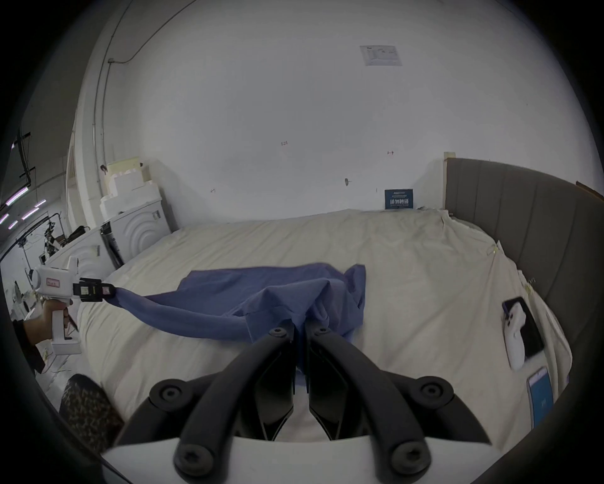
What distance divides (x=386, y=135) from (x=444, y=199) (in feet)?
1.607

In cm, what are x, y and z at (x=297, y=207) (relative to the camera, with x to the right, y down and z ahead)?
(-3.3, -22.3, 112.5)

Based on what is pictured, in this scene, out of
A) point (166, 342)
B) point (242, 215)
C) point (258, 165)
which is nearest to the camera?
point (166, 342)

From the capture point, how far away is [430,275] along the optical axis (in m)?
0.378

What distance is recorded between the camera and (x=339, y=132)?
86.8cm

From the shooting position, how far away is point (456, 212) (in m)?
0.630

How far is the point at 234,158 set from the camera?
1082 mm

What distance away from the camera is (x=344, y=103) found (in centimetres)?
78.0

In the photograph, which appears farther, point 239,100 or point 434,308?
point 239,100

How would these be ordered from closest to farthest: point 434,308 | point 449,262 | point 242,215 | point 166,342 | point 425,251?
point 434,308 < point 166,342 < point 449,262 < point 425,251 < point 242,215

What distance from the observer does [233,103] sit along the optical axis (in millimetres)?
902

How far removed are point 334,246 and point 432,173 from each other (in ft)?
2.585

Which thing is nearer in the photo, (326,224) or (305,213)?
(326,224)

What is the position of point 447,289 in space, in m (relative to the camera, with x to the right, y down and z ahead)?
(0.340, 0.109, 0.319)

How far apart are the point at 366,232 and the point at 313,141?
0.618 metres

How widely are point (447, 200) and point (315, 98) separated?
919 millimetres

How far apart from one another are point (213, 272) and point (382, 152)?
1007 millimetres

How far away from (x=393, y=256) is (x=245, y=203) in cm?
103.7

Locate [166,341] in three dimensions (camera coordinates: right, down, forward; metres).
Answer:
(-0.336, 0.243, 0.312)

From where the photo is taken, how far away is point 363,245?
0.592m

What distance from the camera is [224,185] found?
3.896 feet

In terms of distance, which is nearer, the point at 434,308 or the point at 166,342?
the point at 434,308

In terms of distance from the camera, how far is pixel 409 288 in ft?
1.196
